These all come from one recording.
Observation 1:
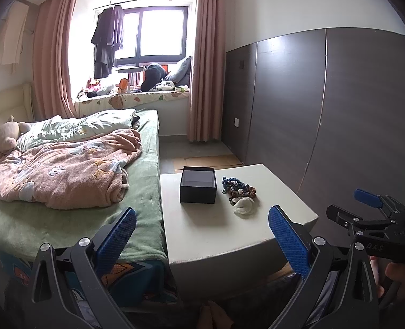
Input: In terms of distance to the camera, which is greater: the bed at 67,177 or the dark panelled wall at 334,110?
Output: The dark panelled wall.
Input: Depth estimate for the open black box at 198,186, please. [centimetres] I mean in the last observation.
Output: 46.0 centimeters.
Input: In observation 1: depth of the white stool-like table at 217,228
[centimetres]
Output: 40.0 centimeters.
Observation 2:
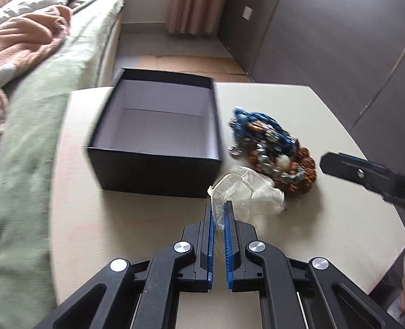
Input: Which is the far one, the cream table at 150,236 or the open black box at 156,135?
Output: The open black box.
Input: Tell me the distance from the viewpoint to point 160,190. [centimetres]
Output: 18.1 centimeters.
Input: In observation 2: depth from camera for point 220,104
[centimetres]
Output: 28.2 centimeters.
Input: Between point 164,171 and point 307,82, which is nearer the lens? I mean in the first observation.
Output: Point 307,82.
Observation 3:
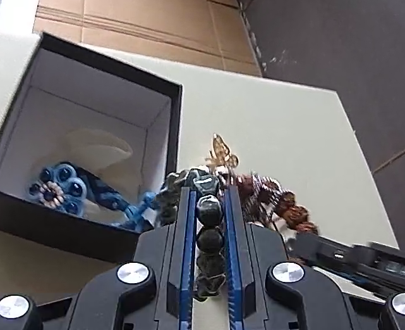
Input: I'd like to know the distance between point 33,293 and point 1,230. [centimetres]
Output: 4.3 centimeters.
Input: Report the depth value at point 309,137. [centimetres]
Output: 40.4 centimeters.
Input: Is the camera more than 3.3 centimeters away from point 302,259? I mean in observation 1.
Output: Yes.
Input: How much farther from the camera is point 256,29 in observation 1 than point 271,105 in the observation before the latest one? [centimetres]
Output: 75.7 centimeters.
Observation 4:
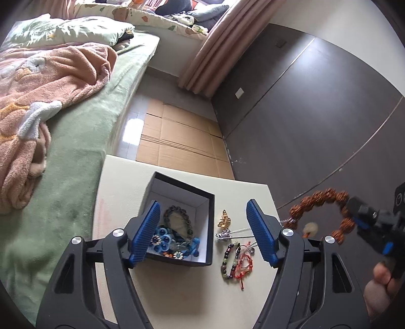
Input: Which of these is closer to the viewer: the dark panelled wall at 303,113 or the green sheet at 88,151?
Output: The green sheet.
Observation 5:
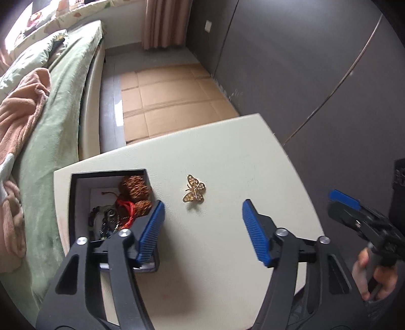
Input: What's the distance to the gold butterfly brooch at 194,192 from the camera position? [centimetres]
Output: 22.6 centimeters.
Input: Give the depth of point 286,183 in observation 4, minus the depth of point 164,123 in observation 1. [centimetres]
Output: -124.4 centimeters.
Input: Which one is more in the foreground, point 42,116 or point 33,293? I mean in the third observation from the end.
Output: Point 33,293.
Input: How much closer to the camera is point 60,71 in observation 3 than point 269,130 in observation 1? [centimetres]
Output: 92.3 centimeters.
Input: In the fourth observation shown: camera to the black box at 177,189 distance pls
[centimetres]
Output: 24.5 centimeters.
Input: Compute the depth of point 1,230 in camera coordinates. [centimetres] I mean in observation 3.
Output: 21.6 centimeters.
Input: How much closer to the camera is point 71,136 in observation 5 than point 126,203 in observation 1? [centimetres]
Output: 15.3 centimeters.
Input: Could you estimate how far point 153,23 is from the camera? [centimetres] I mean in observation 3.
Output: 106.6 centimeters.
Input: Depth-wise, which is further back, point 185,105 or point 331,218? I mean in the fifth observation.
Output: Point 185,105.
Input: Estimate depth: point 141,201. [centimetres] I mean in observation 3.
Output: 25.5 centimeters.
